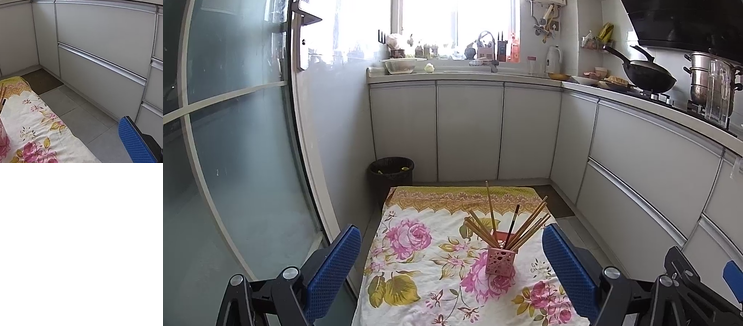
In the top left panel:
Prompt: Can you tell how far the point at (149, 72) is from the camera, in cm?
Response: about 66.7 cm

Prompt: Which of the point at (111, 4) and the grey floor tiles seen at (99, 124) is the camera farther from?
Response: the grey floor tiles seen at (99, 124)

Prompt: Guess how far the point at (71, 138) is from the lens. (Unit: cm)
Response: about 53.9 cm

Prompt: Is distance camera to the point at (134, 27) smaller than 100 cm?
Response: yes

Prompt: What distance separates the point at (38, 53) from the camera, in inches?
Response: about 59.5 in

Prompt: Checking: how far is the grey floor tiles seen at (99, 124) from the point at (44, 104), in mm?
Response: about 454 mm

